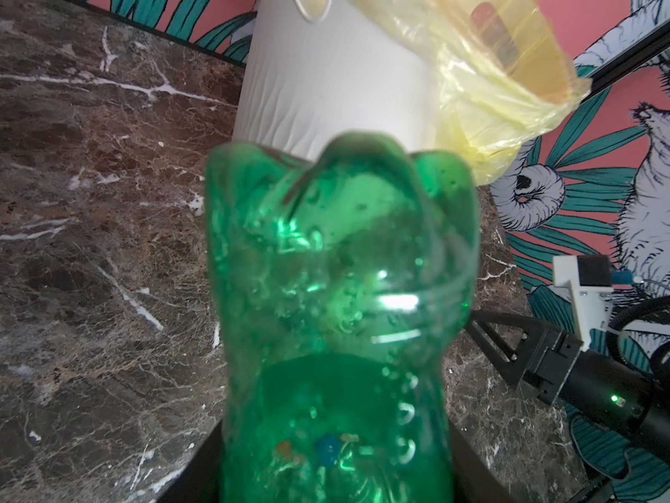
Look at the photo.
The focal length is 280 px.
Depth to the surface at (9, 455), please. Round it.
Approx. 22 centimetres
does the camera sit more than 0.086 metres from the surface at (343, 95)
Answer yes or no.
Yes
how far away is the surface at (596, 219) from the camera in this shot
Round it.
Approx. 62 centimetres
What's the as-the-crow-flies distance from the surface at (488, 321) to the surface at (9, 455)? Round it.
Approx. 42 centimetres
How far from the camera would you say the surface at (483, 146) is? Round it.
Approx. 20 centimetres
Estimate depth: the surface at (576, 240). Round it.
Approx. 65 centimetres
